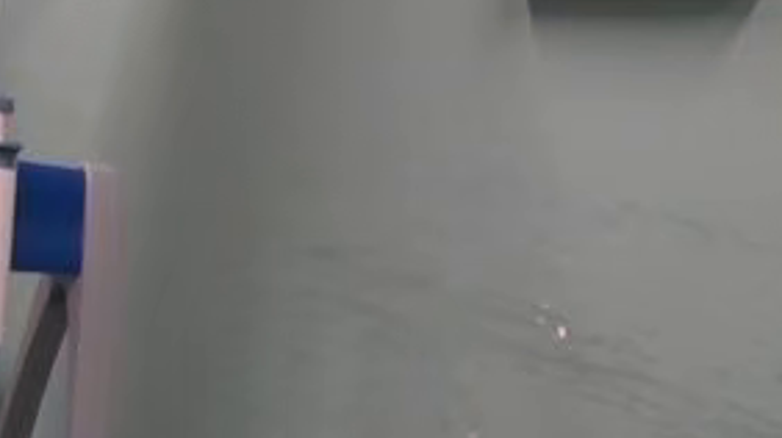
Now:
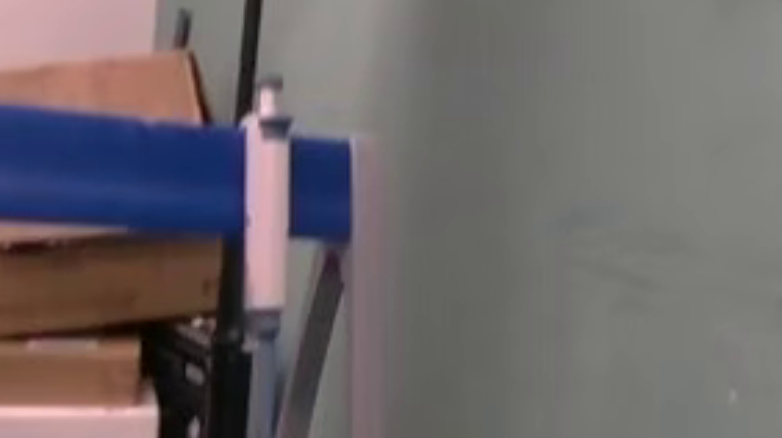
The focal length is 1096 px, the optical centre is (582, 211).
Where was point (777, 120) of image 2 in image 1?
[529, 171]
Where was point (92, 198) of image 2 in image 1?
out of view
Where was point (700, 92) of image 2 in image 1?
[456, 137]
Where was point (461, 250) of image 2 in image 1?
[203, 277]
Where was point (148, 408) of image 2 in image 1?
out of view
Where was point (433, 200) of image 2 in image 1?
[176, 223]
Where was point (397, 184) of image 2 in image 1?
[138, 203]
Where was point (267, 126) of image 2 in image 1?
out of view
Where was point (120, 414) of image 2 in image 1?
out of view
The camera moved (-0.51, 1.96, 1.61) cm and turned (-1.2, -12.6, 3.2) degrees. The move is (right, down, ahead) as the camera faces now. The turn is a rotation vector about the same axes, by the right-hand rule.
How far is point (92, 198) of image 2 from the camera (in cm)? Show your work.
In image 1: out of view, so can't triangulate
Depth by eye ≈ 62.8 cm
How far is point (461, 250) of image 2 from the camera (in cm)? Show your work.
In image 1: (203, 277)
Lens distortion: small
Without the rotation = (203, 277) rotated by (1.2, 12.6, -3.2) degrees = (461, 265)
Disparity in y = 265 - 250 = 15 px
Pixels from centre = 265 - 211 = 54 px
Depth = (focal length × move down - pixels from centre × move ahead) / disparity = (1096 × 1.96 - 54 × 1.61) / 15 = (2148.16 - 86.94) / 15 = 2061.22 / 15 = 137.4 cm
